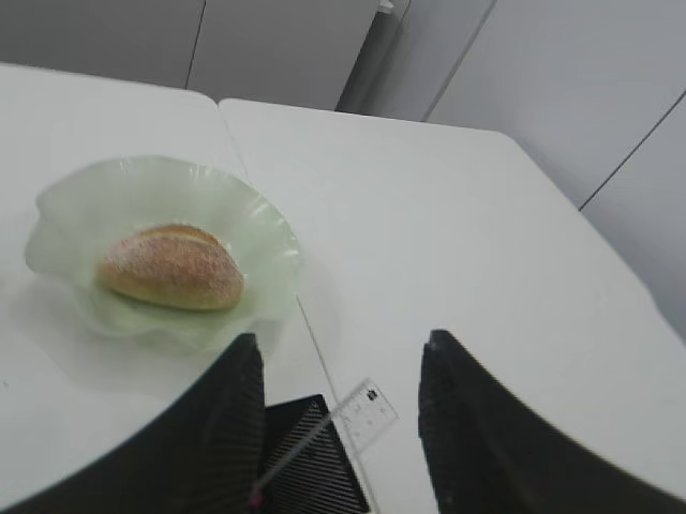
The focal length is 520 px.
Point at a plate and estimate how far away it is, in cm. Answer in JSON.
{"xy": [113, 198], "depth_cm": 47.6}
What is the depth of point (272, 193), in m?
0.636
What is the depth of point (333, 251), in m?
0.601
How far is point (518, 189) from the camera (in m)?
0.927
